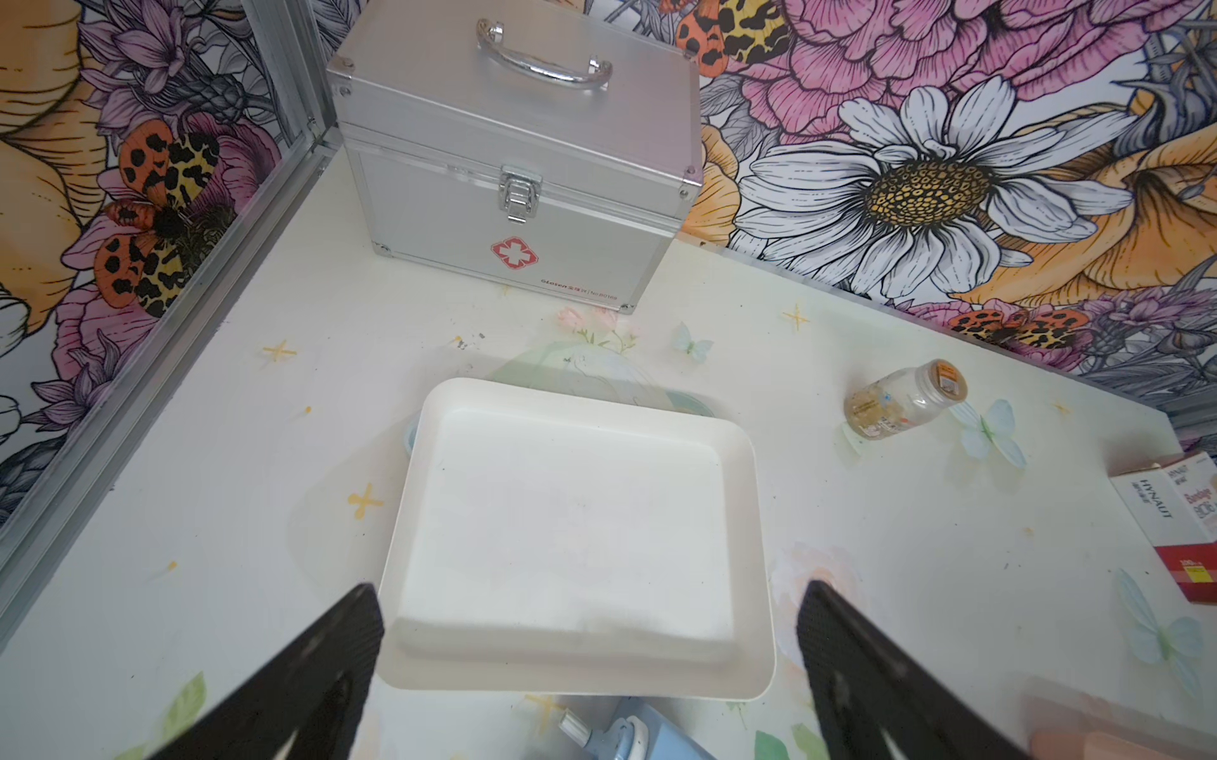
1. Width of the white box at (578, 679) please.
27.4 cm.
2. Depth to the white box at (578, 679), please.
29.3 cm.
